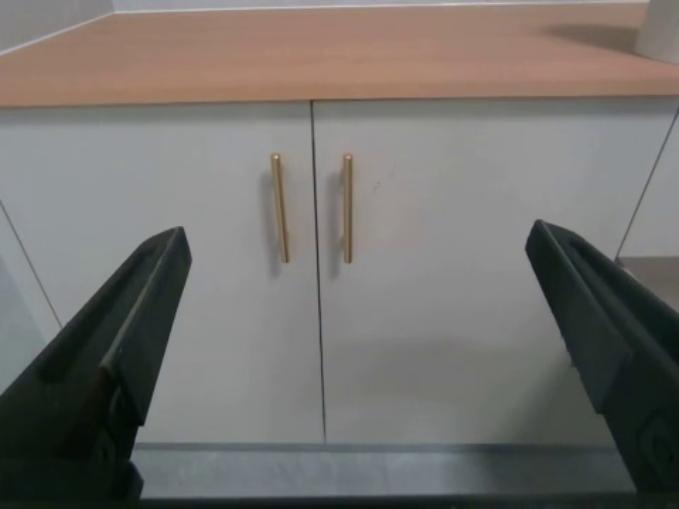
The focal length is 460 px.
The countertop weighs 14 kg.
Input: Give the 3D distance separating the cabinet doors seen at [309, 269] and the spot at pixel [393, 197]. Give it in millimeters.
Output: 147 mm
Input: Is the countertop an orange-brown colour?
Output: Yes, it is
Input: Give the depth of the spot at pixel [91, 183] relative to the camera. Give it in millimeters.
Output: 521 mm
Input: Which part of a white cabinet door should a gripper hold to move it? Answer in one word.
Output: Handle
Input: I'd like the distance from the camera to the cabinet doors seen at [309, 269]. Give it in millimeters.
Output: 600 mm
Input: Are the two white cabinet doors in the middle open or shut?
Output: Both are shut
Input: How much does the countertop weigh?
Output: 14 kg
